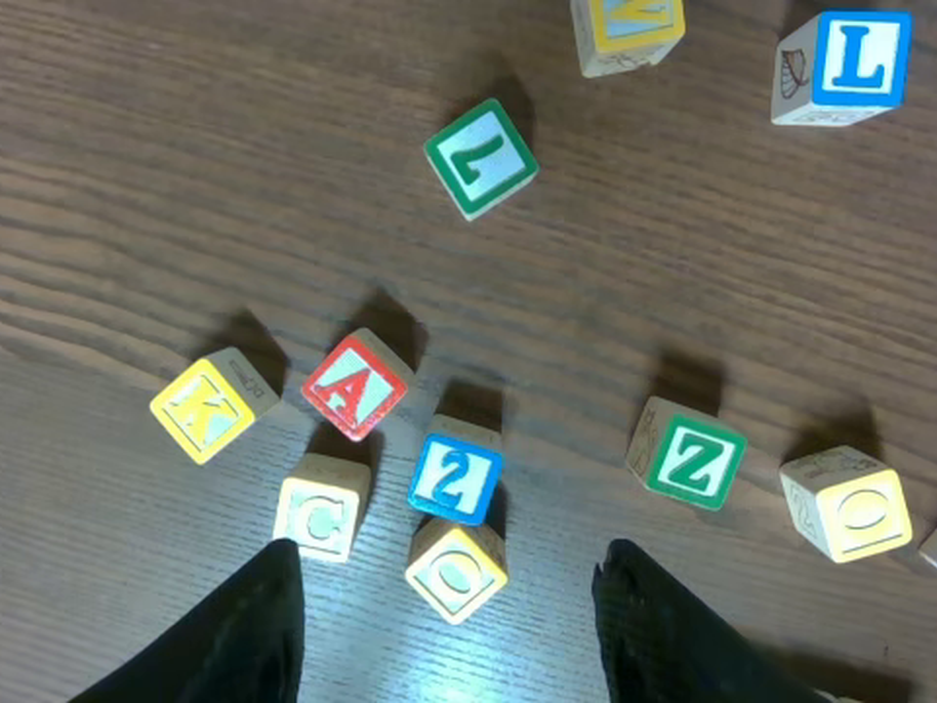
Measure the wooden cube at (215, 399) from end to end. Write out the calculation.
Actual size ~ 3.9 cm
Opposite edges: (171, 436), (252, 369)
Size in the image = sqrt((252 - 171)**2 + (436 - 369)**2) = 105 px
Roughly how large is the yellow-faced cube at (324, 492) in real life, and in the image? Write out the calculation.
Actual size ~ 3.8 cm
Opposite edges: (310, 555), (332, 458)
Size in the image = sqrt((332 - 310)**2 + (555 - 458)**2) = 99 px
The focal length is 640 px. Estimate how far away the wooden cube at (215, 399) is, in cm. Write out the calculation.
Distance = focal length * actual size / size in the image = 640 * 3.9 / 105 = 23.8 cm
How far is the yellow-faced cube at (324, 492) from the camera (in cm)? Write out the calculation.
Distance = focal length * actual size / size in the image = 640 * 3.8 / 99 = 24.6 cm
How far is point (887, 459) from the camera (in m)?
0.26
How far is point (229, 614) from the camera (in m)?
0.07
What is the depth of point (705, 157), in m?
0.24
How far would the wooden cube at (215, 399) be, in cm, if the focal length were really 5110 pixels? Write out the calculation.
Distance = focal length * actual size / size in the image = 5110 * 3.9 / 105 = 189.8 cm
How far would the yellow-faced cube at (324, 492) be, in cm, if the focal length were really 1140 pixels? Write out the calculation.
Distance = focal length * actual size / size in the image = 1140 * 3.8 / 99 = 43.8 cm
